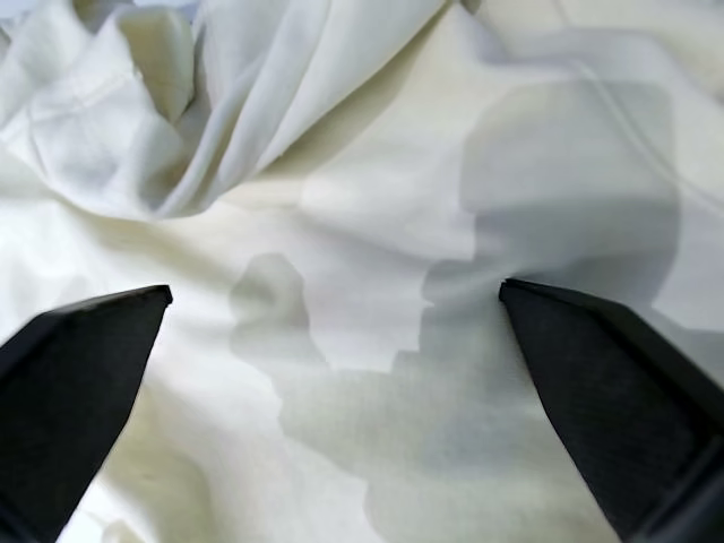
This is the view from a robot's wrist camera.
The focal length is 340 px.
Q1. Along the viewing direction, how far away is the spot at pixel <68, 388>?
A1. ~2.5 inches

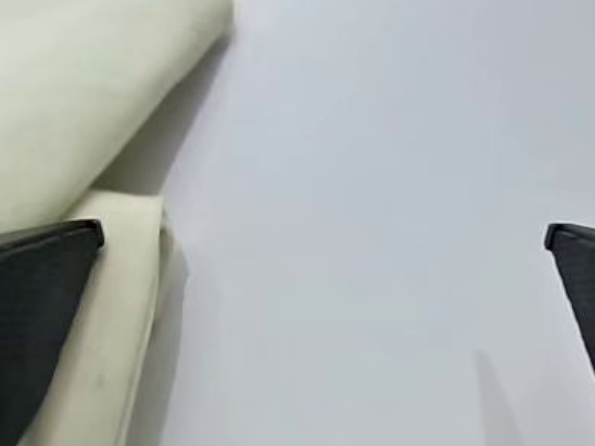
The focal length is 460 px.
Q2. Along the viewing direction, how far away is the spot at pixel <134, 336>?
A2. ~3.9 inches

